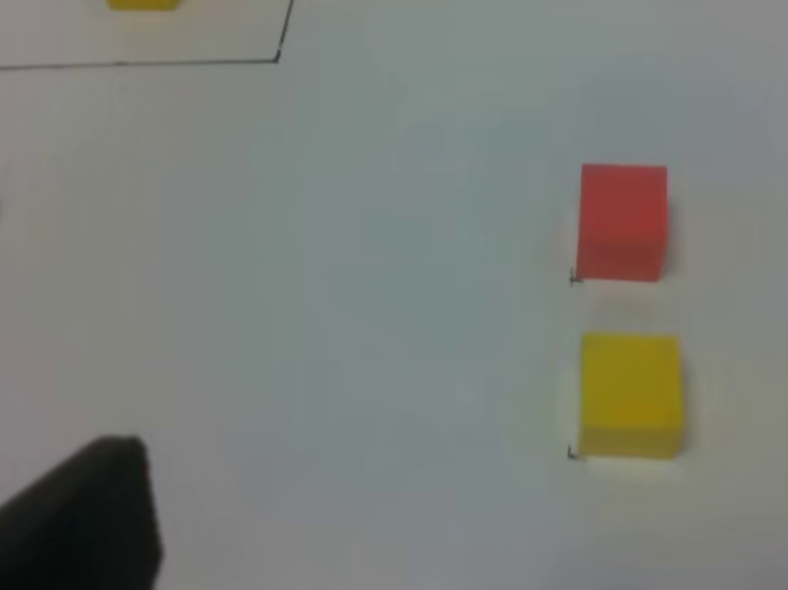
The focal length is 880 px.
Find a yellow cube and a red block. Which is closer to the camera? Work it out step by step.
Yellow cube: at (632, 412), depth ≈ 35.4 cm
Red block: at (622, 200), depth ≈ 40.5 cm
Compare the depths: 35.4 < 40.5
Closer: yellow cube
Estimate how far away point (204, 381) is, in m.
0.414
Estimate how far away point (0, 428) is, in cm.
40.7
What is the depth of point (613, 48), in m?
0.512
